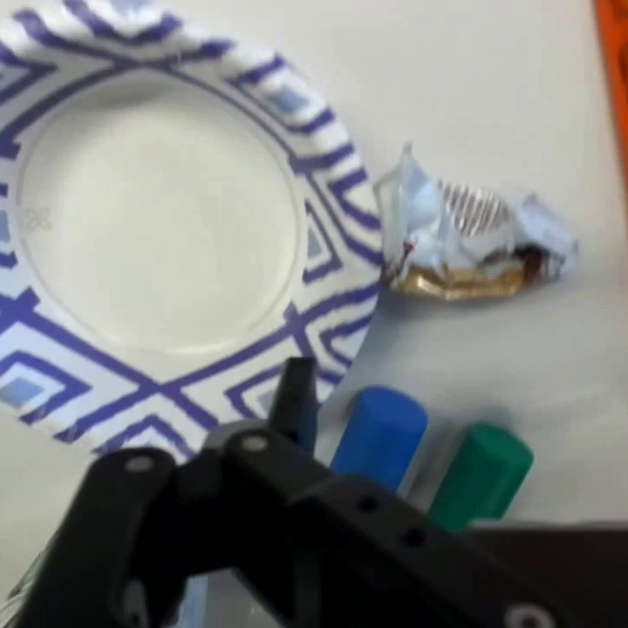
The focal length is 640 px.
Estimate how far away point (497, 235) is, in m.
0.21
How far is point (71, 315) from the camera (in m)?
0.24
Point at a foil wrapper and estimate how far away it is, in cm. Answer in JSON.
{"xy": [479, 242], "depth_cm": 21.7}
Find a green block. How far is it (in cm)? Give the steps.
Pixel: (490, 465)
Opposite edges: (449, 467), (513, 497)
Apparent size = sqrt((513 - 449)**2 + (497 - 467)**2) = 71 px
Actual size ~ 2.8 cm
Distance from the camera = focal length * actual size / apparent size = 640 * 2.8 / 71 = 25.2 cm
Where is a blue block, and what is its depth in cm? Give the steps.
Pixel: (385, 428)
Opposite edges: (347, 424), (416, 449)
Apparent size = sqrt((416 - 347)**2 + (449 - 424)**2) = 73 px
Actual size ~ 2.8 cm
Distance from the camera = focal length * actual size / apparent size = 640 * 2.8 / 73 = 24.5 cm
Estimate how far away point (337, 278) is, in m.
0.22
